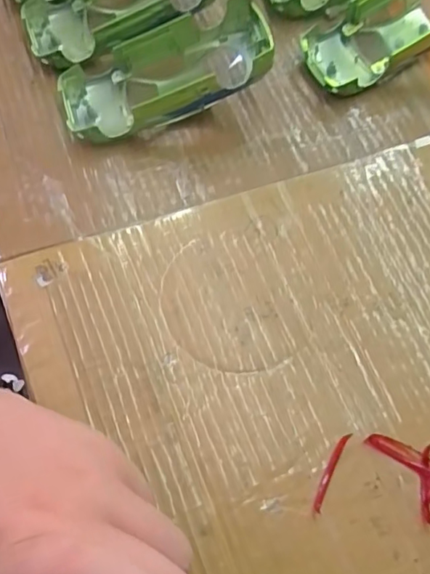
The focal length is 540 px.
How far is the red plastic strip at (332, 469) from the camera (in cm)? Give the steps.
Opposite edges: (345, 434), (312, 513)
Actual size ≈ 4.5 cm
Apparent size = √((345 − 312)² + (513 − 434)²) = 86 px
Depth = focal length × actual size ÷ apparent size = 540 × 4.5 ÷ 86 = 28.3 cm
